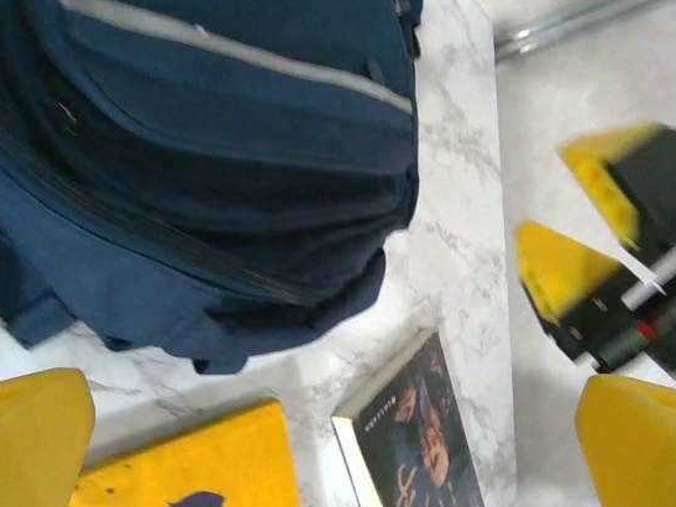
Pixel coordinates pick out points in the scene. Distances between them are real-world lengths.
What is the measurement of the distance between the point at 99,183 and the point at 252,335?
0.086 m

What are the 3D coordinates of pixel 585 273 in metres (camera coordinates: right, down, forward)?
(0.149, 0.012, 0.293)

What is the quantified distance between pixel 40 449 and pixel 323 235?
186mm

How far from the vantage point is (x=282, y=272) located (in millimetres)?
222

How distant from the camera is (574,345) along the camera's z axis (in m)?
0.276

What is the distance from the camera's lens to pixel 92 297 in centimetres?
18.4

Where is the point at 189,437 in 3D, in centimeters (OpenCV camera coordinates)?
(-7.4, 9.1, 24.0)

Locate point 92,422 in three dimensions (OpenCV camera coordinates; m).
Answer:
(-0.050, 0.034, 0.096)

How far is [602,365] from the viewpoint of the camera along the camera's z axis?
10.42 inches

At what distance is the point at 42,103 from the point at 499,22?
671 mm

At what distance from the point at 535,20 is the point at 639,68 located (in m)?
0.153

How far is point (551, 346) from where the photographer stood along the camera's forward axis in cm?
61.0

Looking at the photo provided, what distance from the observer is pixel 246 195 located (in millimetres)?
228

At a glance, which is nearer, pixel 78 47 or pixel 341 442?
pixel 78 47

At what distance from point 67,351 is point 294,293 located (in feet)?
0.338

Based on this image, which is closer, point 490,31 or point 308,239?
point 308,239

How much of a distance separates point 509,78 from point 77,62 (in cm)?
67.6

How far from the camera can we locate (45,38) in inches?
6.20

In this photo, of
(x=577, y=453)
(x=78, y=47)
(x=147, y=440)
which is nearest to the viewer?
(x=78, y=47)

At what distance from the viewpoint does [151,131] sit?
181 millimetres

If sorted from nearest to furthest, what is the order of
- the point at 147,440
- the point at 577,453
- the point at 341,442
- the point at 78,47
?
the point at 78,47 < the point at 147,440 < the point at 341,442 < the point at 577,453

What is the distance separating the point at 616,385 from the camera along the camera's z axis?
85 mm
